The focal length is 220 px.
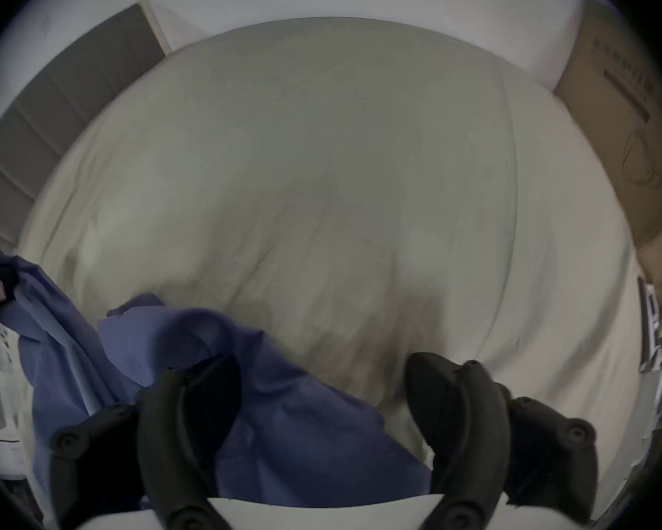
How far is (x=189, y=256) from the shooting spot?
0.114 m

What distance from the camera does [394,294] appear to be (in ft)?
0.348

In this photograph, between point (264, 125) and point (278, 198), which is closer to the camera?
point (278, 198)

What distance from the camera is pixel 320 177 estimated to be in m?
0.130

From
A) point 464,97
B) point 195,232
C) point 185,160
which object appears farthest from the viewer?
point 464,97

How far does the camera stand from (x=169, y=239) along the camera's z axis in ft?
0.389

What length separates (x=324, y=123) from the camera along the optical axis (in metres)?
0.150

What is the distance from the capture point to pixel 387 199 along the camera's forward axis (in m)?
0.124

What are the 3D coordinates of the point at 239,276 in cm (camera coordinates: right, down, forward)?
(-4.9, 0.6, 11.0)

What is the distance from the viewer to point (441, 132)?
14.8 cm

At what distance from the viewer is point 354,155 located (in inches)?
5.38

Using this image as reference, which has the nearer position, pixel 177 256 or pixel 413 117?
pixel 177 256

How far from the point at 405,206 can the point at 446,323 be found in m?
0.070

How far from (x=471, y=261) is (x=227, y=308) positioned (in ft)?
0.453

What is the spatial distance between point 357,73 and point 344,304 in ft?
0.824

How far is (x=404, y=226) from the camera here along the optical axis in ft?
0.388

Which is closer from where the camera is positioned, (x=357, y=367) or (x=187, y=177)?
(x=357, y=367)

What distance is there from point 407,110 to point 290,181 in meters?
0.131

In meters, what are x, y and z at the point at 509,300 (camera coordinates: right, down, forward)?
(0.108, 0.021, 0.103)

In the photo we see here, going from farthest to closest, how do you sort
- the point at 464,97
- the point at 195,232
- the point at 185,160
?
the point at 464,97 → the point at 185,160 → the point at 195,232

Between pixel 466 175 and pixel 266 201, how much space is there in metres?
0.141

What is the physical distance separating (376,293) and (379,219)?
4.2cm

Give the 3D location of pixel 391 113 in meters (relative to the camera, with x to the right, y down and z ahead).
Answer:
(0.053, -0.130, 0.155)
